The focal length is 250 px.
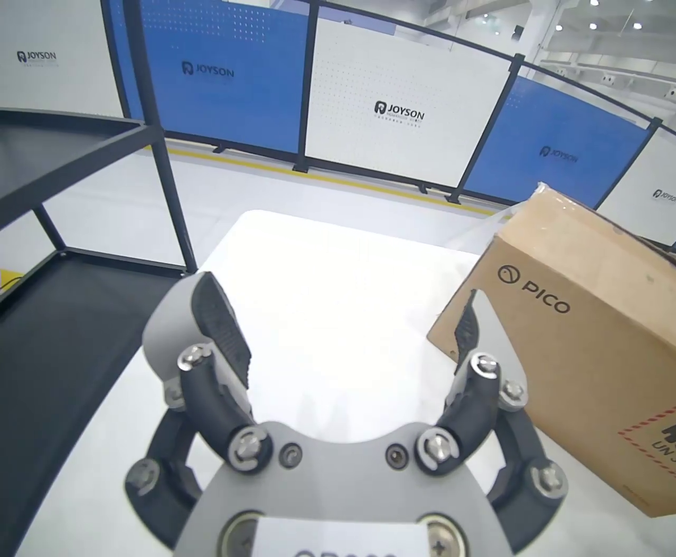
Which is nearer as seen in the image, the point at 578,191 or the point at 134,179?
the point at 134,179

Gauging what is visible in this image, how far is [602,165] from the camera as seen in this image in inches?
84.21

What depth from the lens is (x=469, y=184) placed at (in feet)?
7.745

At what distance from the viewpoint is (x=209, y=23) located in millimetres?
1568

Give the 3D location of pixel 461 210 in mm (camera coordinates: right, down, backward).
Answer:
(1079, -627, -2317)

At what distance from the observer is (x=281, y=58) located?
1720 mm

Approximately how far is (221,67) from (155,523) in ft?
8.159

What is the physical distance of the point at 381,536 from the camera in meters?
0.045

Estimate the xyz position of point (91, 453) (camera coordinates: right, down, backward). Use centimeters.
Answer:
(-20.2, 13.9, -18.1)

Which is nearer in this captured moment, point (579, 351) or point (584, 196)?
point (579, 351)

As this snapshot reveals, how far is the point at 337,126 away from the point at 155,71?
1428 mm

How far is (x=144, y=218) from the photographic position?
4.595 feet

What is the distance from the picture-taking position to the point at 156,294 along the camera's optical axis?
588mm

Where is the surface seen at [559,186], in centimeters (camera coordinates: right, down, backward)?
(205.0, -88.5, -231.0)

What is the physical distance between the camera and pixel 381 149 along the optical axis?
7.113 feet

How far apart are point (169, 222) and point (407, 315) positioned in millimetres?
1570

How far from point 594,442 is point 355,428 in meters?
0.241

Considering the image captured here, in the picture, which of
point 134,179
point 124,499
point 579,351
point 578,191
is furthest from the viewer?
point 578,191

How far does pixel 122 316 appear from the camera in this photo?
1.751ft

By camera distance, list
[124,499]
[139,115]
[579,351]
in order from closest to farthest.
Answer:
1. [124,499]
2. [579,351]
3. [139,115]

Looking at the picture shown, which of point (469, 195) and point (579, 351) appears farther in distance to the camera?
point (469, 195)

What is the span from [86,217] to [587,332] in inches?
79.09

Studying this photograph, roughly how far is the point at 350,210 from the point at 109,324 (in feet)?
5.359
